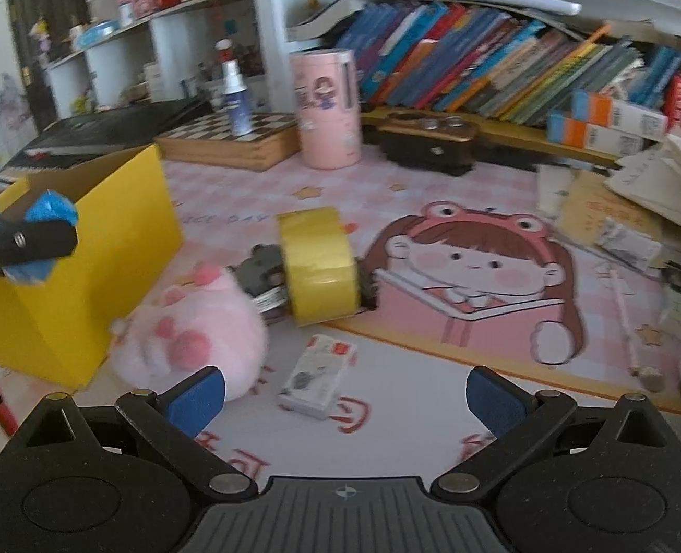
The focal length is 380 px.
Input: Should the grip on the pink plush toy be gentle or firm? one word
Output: Gentle
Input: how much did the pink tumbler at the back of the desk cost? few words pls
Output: Can't tell from the photo
Input: Distance from camera: which is greater, point column 640, row 367 or the yellow box at column 112, row 254?
Output: The yellow box at column 112, row 254
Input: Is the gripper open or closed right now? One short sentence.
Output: The gripper is open.
